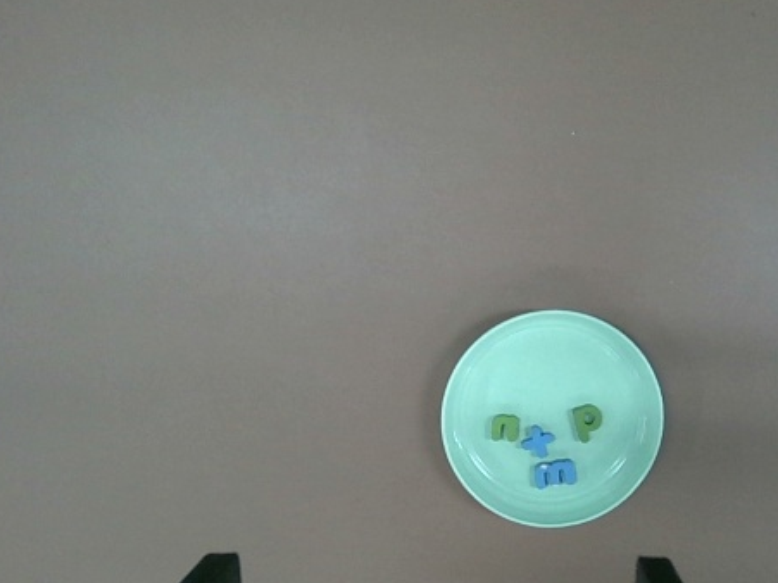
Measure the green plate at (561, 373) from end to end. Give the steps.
Actual size: about 19.9 cm
Edges: (442, 419), (663, 419)
Size in pixels = 663 - 442 = 221 px
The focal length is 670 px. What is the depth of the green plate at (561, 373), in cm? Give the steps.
Distance = focal length * actual size / size in pixels = 670 * 19.9 / 221 = 60.3 cm
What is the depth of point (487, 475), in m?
0.624
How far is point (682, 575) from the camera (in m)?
0.647
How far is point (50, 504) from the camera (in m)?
0.627
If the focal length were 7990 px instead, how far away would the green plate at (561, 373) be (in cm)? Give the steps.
Distance = focal length * actual size / size in pixels = 7990 * 19.9 / 221 = 719.5 cm
